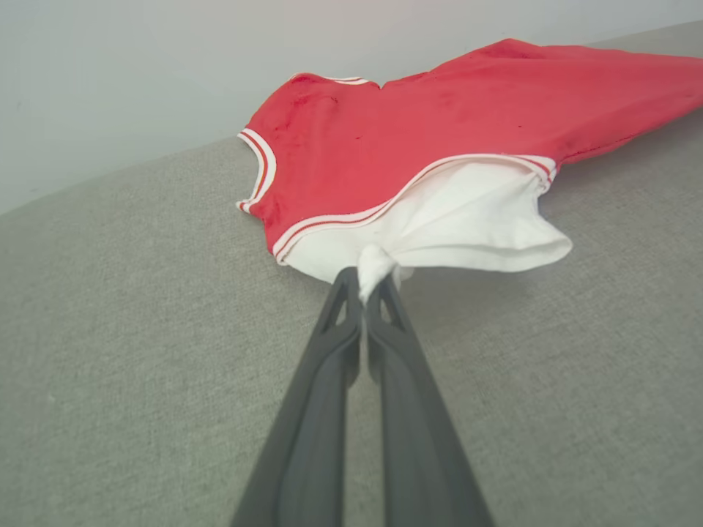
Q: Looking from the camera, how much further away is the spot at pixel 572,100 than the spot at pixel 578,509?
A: Approximately 0.144 meters.
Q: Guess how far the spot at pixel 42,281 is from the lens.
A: The camera is 0.268 meters from the spot at pixel 42,281.
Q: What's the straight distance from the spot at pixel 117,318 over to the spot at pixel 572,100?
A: Around 0.371 meters, point to point.
